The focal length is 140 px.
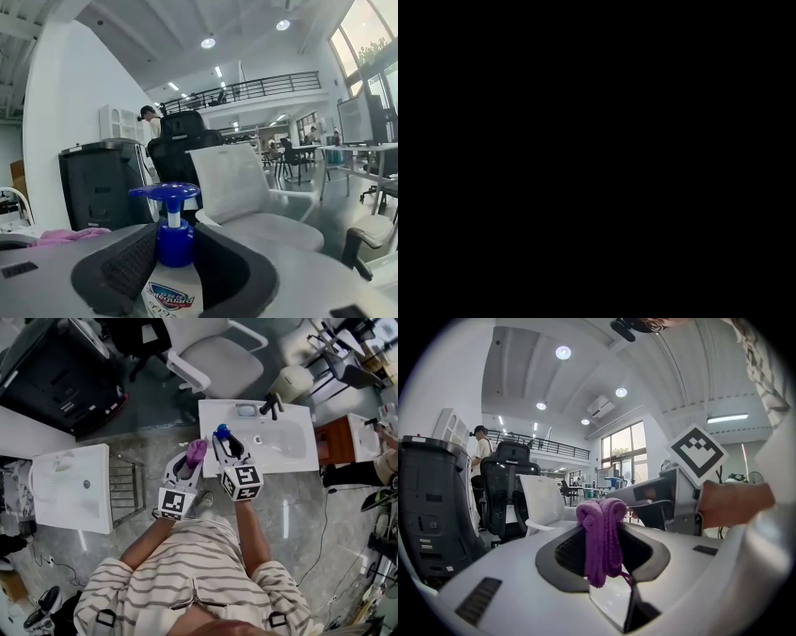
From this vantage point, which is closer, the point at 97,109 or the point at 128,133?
the point at 97,109

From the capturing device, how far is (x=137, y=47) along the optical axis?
4185mm

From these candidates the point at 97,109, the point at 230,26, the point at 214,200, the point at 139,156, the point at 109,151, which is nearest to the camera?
the point at 214,200

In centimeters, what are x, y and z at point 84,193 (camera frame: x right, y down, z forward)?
(-79.6, 25.3, 79.2)

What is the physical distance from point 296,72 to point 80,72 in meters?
6.827

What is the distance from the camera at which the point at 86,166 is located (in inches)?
30.95

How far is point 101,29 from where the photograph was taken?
298.2 centimetres

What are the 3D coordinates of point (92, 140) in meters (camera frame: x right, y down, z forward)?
(-1.677, -0.290, 1.866)

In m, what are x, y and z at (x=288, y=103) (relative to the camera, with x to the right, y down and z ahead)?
(3.413, -2.013, 4.854)

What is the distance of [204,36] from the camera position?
4.379m

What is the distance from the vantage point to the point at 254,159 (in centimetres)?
90.2

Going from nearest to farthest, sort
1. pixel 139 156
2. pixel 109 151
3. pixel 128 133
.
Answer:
pixel 109 151
pixel 139 156
pixel 128 133

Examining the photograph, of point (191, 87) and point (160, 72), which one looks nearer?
point (160, 72)

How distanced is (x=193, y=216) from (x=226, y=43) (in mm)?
6223

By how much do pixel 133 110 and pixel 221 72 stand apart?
443.8 cm

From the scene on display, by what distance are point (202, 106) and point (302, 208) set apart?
5.518 meters

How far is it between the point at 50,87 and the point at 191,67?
574.0 cm

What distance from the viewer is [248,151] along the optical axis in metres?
0.919

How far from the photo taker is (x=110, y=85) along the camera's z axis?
2.249 m

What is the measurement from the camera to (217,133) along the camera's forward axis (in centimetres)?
91.0

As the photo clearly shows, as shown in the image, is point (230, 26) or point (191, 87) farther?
point (191, 87)

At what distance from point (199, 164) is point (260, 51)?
6.362 metres

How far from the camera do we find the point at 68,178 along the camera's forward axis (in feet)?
2.680
